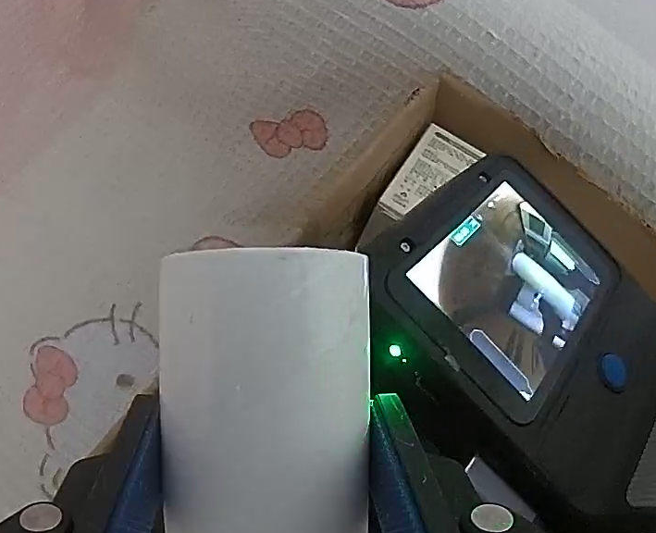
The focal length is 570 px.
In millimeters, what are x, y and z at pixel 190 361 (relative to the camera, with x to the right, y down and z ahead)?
(-26, 18, 103)

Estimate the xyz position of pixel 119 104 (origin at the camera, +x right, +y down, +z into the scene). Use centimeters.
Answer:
(-17.6, -14.0, 45.1)

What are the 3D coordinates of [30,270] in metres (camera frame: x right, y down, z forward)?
(-0.202, 0.003, 0.351)

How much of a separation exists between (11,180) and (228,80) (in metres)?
0.183

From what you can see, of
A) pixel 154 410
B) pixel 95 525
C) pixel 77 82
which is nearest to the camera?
pixel 95 525

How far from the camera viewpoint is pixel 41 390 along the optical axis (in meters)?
0.311

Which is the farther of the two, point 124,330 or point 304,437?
point 124,330

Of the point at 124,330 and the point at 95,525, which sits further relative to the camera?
the point at 124,330

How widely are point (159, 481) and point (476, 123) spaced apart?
26.1 centimetres

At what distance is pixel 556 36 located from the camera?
282mm

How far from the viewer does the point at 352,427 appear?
0.355 ft

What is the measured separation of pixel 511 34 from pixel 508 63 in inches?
0.65

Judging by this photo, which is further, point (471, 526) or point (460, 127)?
point (460, 127)

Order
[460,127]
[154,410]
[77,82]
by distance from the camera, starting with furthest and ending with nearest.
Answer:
1. [77,82]
2. [460,127]
3. [154,410]

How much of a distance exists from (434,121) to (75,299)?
9.96 inches

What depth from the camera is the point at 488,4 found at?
0.285 m

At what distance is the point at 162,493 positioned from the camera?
0.344ft

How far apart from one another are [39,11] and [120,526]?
413 mm

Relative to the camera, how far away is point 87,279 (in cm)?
36.2

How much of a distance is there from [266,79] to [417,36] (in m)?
0.122

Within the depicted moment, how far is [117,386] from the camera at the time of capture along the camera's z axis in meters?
0.331

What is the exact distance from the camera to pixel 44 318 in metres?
0.336

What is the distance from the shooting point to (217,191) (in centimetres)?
43.5
